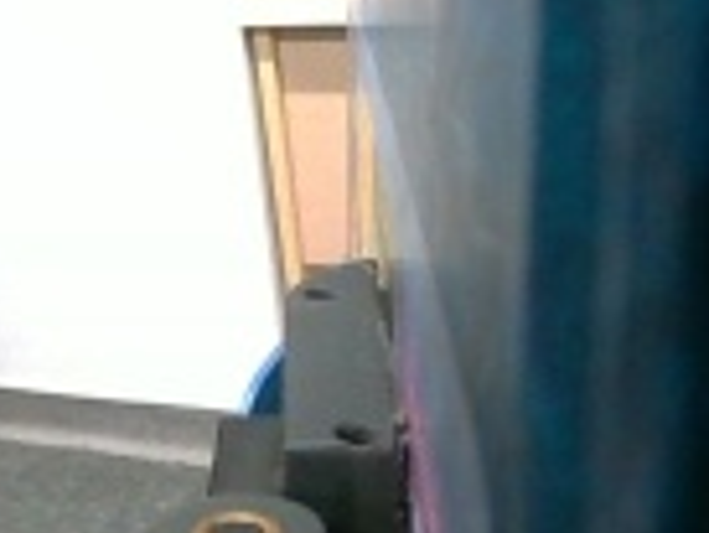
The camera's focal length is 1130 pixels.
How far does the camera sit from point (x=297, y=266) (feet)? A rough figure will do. 5 ft.
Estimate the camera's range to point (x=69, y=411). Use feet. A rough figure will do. 6 ft.
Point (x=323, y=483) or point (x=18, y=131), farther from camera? Point (x=18, y=131).
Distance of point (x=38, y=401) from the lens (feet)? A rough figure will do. 6 ft.
